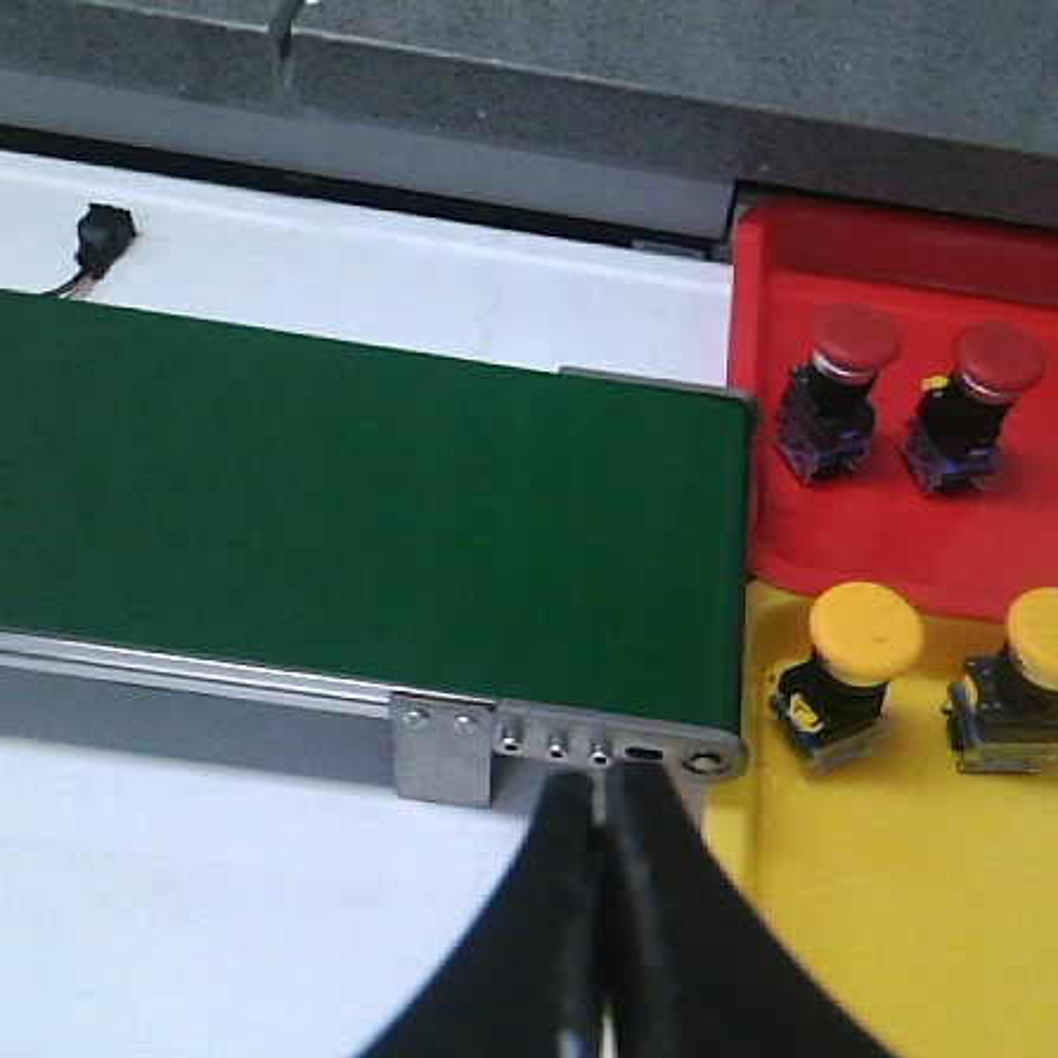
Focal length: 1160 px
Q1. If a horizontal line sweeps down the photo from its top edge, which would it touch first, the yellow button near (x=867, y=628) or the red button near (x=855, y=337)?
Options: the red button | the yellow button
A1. the red button

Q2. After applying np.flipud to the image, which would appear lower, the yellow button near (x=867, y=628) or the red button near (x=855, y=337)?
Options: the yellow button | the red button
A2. the red button

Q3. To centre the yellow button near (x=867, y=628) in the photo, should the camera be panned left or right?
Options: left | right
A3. right

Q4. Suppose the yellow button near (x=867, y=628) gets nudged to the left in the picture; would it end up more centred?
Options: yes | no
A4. yes

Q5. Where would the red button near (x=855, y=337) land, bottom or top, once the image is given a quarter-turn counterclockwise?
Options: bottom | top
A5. top

